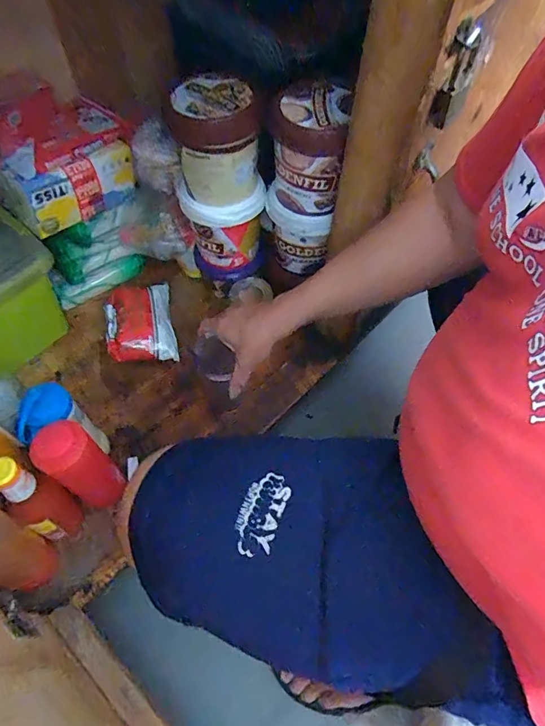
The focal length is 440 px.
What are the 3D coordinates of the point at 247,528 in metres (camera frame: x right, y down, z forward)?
(-0.020, 0.131, 0.347)

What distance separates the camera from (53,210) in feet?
2.27

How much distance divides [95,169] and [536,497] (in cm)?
75.5

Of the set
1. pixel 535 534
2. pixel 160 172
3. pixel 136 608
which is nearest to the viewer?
pixel 535 534

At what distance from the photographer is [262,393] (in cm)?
76.9

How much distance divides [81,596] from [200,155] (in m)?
0.61

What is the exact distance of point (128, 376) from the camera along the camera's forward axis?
80.7 cm

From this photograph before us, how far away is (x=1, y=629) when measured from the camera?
1.447 ft

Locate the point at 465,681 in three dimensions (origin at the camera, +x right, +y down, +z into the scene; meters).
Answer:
(0.147, 0.242, 0.335)

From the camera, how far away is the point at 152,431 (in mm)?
731

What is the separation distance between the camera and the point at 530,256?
10.14 inches

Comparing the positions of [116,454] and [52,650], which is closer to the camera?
[52,650]

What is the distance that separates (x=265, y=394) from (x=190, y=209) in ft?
1.06

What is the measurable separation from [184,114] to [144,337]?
36.4 centimetres

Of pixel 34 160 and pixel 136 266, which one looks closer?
pixel 34 160

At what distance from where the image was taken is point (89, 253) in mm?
798

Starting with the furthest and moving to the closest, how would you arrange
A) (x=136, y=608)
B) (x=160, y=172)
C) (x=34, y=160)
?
(x=160, y=172)
(x=136, y=608)
(x=34, y=160)

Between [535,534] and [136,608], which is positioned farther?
[136,608]

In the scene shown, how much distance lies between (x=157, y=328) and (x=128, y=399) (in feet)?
0.44

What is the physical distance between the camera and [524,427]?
205 mm

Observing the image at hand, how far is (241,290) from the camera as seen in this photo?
76.0cm

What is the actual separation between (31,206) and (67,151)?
0.10m

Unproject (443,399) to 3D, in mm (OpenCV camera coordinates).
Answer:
(111, 24, 286)
